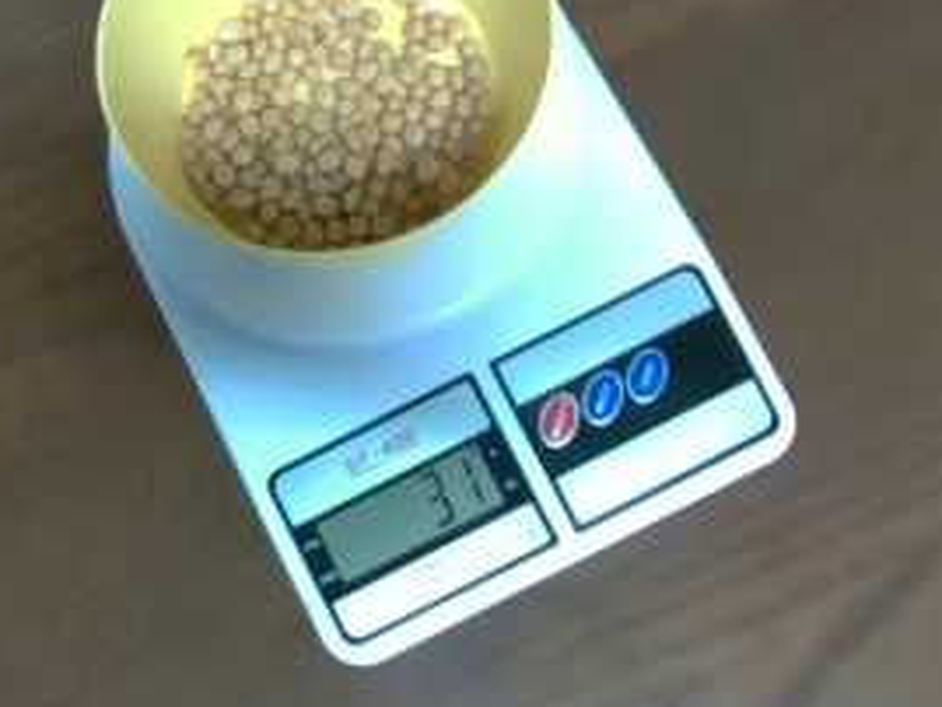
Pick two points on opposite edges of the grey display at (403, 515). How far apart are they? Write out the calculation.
True size ~ 5.1 cm
Endpoints: (331, 552), (491, 472)
Apparent size = sqrt((491 - 331)**2 + (552 - 472)**2) = 179 px
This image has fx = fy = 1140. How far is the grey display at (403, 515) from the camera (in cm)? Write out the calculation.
Distance from the camera = focal length * true size / apparent size = 1140 * 5.1 / 179 = 32.5 cm
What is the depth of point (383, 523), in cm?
32.7
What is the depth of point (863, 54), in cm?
36.4
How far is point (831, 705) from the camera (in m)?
0.325
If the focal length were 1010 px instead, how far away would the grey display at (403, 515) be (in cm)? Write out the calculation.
Distance from the camera = focal length * true size / apparent size = 1010 * 5.1 / 179 = 28.8 cm
